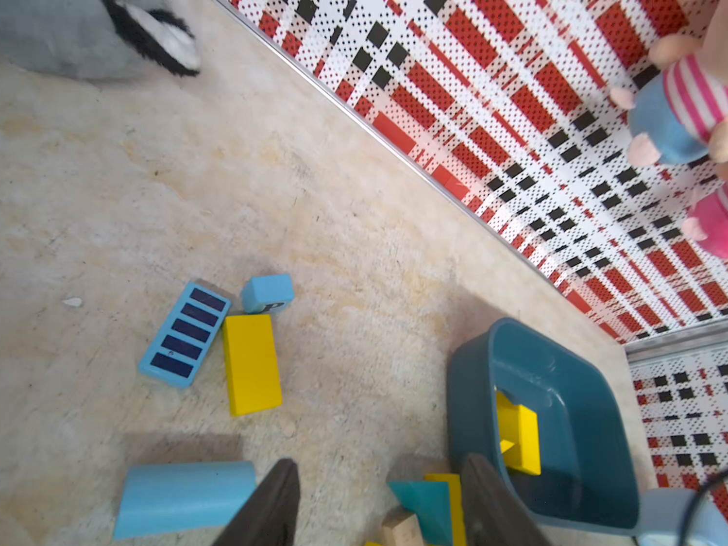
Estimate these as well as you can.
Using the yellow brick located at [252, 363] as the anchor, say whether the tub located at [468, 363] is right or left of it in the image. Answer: right
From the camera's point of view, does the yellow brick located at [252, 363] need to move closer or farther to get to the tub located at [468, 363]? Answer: farther
